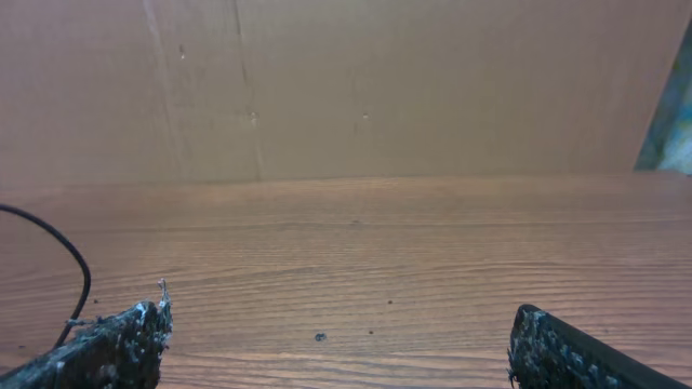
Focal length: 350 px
<question>What distance separates the point at (x=487, y=230) from the camera? Give it in inches. Leave out the unit.</question>
<answer>18</answer>
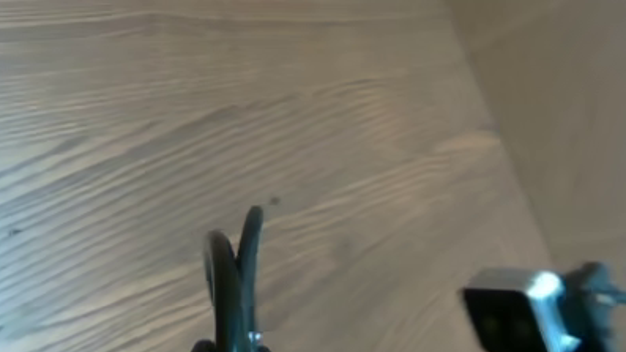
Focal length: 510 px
<question>What distance separates the point at (x=35, y=119) from the camera? Give it in inches. Leave out the unit.</question>
<answer>14</answer>
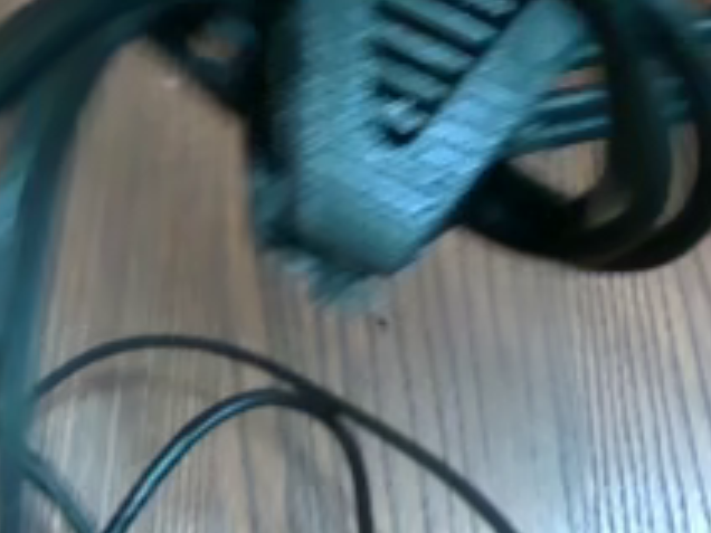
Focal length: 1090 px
<question>What distance separates the point at (x=571, y=239) from the camera? Give it in inches. Leave out the unit.</question>
<answer>5</answer>
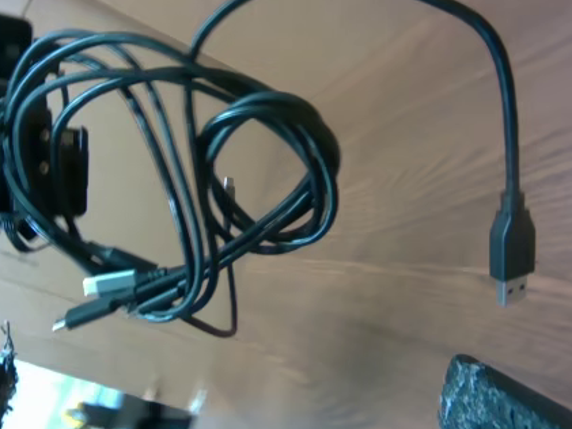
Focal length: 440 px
<question>What distance separates the point at (x=174, y=372) from the camera? Give it in inches. Leave out the unit.</question>
<answer>37</answer>
